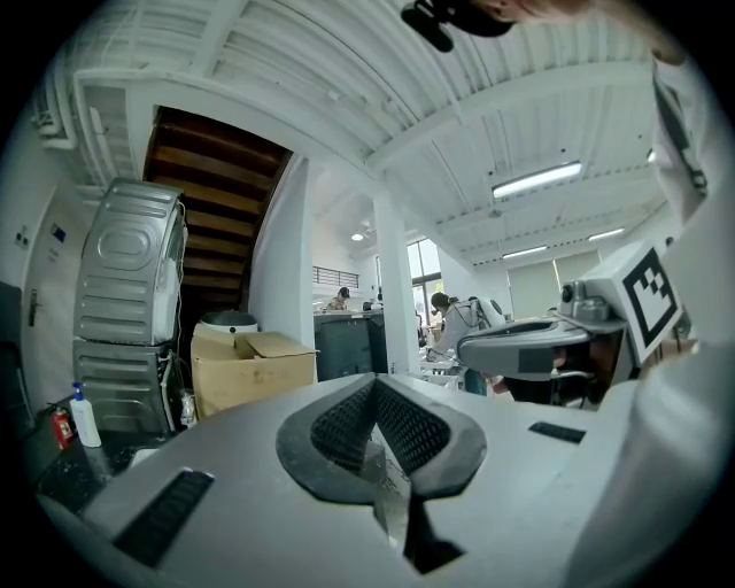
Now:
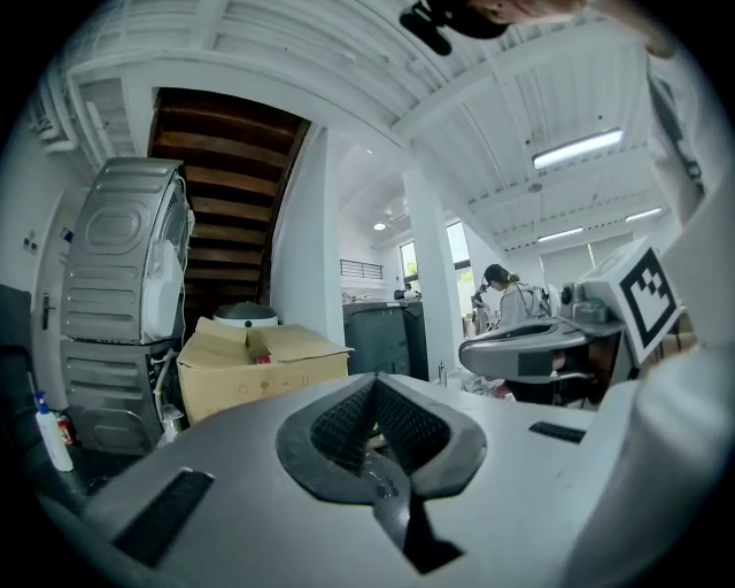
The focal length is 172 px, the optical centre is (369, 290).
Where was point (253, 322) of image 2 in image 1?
[237, 328]
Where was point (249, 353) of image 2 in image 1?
[238, 354]
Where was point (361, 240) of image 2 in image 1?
[339, 249]
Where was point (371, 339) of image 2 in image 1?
[338, 345]
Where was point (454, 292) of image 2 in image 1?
[410, 305]
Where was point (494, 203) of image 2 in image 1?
[460, 225]
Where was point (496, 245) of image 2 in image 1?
[463, 260]
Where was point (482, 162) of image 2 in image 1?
[448, 190]
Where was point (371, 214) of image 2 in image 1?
[350, 224]
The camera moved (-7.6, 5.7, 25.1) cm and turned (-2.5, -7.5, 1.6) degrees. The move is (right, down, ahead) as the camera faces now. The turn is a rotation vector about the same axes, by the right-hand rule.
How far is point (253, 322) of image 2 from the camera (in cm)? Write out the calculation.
Same point in image 1: (237, 328)
Lens distortion: too large to triangulate
Estimated depth ≈ 113.5 cm
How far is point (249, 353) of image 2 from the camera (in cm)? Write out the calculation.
Same point in image 1: (238, 354)
Lens distortion: too large to triangulate
Estimated depth ≈ 71.1 cm
